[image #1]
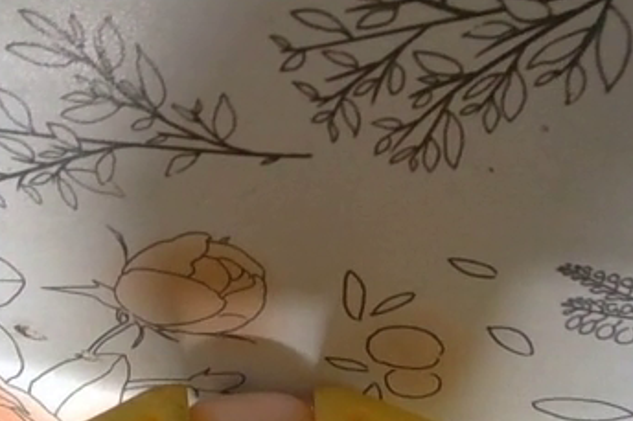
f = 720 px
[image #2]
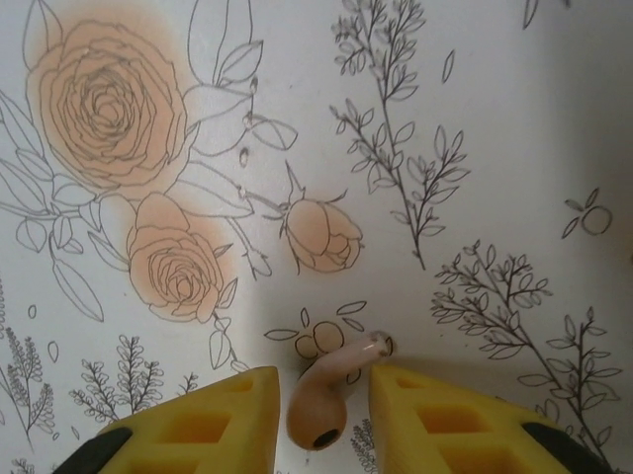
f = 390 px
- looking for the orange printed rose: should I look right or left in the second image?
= left
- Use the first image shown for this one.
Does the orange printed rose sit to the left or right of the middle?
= left
